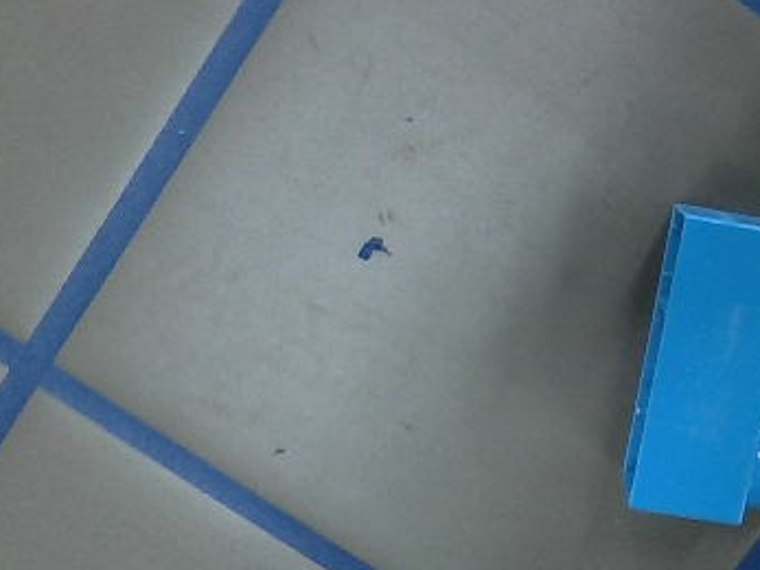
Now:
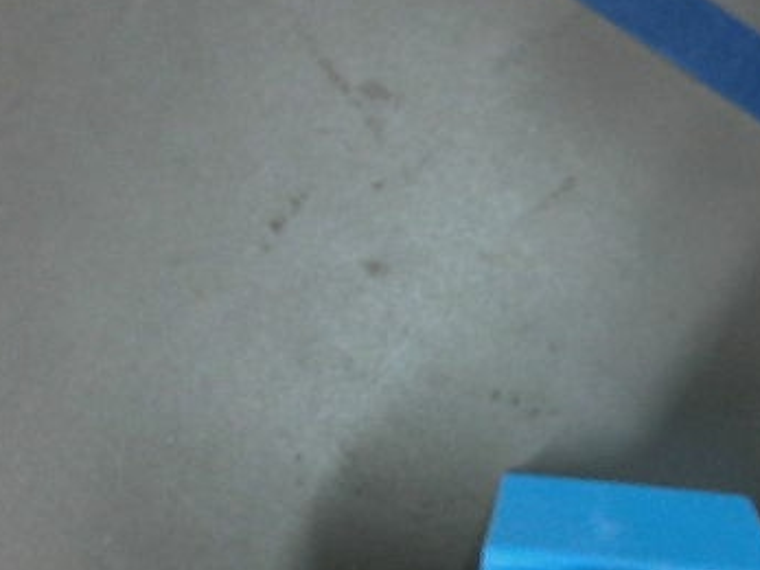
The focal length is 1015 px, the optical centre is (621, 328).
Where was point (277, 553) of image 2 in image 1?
[567, 235]
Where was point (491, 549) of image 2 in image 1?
[685, 214]
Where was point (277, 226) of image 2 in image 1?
[584, 83]
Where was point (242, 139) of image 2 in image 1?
[573, 42]
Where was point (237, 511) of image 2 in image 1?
[551, 214]
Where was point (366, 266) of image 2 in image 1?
[621, 103]
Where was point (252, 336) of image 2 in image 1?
[567, 132]
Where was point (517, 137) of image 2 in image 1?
[694, 49]
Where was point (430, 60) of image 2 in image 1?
[659, 12]
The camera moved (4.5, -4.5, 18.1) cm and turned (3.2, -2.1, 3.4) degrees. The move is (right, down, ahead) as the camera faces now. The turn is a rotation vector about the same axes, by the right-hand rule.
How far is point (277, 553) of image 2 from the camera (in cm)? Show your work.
In image 1: (567, 235)
Lens distortion: small
Corrected for the turn = (567, 235) rotated by (-3.2, 2.1, -3.4) degrees = (601, 294)
Disparity in x = 601 − 277 = 324 px
Pixels from centre = 601 − 621 = -20 px
Depth = (focal length × move right − pixels from centre × move ahead) ÷ disparity = (1015 × 4.5 − (-20) × 18.1) ÷ 324 = (4567.5 − (-362)) ÷ 324 = 4929.5 ÷ 324 = 15.2 cm
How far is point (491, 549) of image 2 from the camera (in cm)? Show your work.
In image 1: (685, 214)
Lens distortion: small
Corrected for the turn = (685, 214) rotated by (-3.2, 2.1, -3.4) degrees = (717, 266)
Disparity in y = 266 − 549 = -283 px
Pixels from centre = 266 − 328 = -62 px
Depth = (focal length × move down − pixels from centre × move ahead) ÷ disparity = (1015 × (-4.5) − (-62) × 18.1) ÷ (-283) = (-4567.5 − (-1122.2)) ÷ (-283) = -3445.3 ÷ (-283) = 12.2 cm
